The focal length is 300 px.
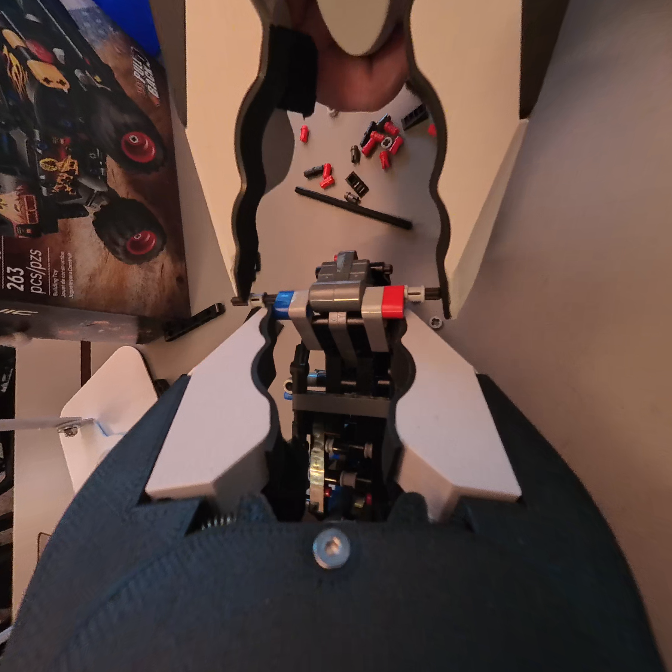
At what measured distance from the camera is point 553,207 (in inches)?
6.42

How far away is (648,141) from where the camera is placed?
0.486ft

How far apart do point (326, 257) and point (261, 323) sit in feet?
0.379

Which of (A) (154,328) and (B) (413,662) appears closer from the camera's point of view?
(B) (413,662)

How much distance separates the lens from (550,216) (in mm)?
163

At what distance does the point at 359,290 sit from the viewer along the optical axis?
12.2cm

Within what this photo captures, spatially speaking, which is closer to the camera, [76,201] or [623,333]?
[623,333]

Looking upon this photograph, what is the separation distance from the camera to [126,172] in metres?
0.239

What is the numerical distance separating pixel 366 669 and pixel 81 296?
0.790ft

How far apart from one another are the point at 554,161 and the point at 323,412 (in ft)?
0.595

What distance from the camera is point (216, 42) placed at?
0.088 meters

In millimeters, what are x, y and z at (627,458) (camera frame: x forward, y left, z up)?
(145, -138, -58)

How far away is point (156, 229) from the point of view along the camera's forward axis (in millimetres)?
255

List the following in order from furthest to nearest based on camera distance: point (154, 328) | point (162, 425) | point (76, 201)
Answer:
point (154, 328)
point (76, 201)
point (162, 425)

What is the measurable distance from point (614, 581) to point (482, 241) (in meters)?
0.087

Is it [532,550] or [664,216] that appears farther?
[664,216]

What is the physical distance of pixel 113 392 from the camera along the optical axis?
1.003 feet

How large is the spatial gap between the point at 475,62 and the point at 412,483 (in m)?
0.105

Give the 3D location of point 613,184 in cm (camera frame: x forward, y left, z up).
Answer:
(15.3, -13.8, 7.6)

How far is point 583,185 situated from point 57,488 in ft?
1.811

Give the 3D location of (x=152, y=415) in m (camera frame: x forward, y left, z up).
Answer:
(0.077, 0.048, -0.021)

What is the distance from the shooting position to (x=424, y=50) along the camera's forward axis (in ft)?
0.258

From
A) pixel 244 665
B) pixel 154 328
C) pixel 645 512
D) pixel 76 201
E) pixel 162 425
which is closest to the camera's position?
pixel 244 665
